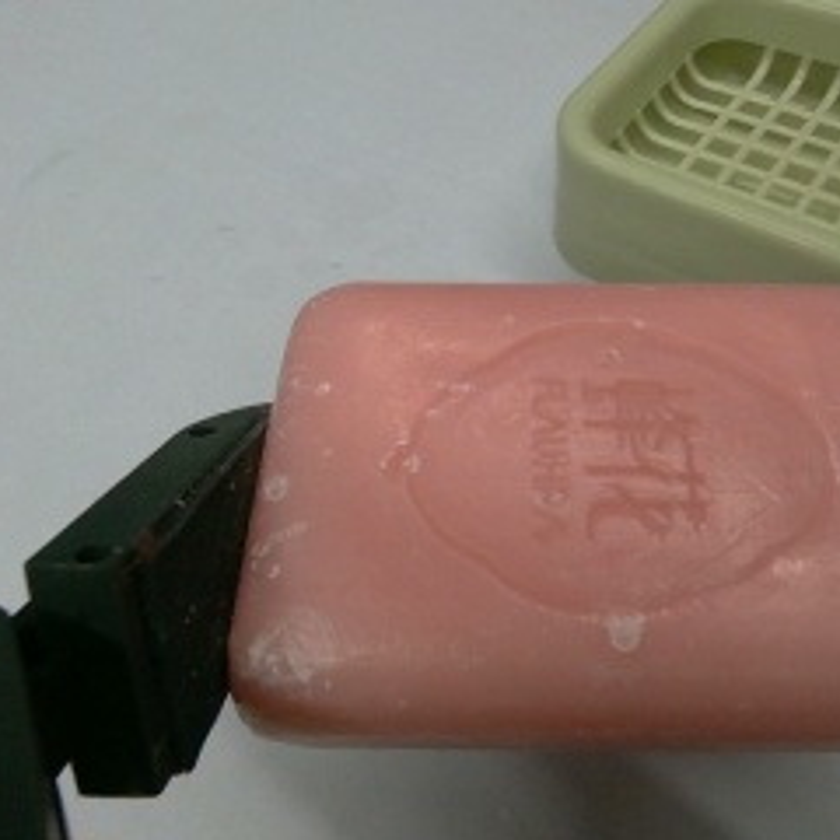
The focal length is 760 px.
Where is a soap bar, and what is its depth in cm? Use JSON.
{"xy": [614, 540], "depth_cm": 7.3}
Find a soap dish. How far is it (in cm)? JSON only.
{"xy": [810, 141], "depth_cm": 18.2}
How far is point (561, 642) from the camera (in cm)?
6.9
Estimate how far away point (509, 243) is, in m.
0.194
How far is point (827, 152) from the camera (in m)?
0.182
